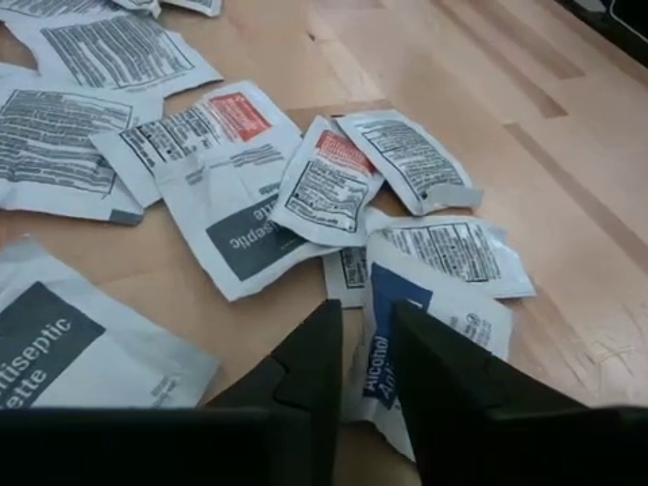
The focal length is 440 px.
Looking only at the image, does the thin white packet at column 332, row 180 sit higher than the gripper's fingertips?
yes
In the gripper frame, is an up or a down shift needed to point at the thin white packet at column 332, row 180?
up
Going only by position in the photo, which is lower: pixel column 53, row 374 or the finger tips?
pixel column 53, row 374
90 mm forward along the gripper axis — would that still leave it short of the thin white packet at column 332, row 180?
no
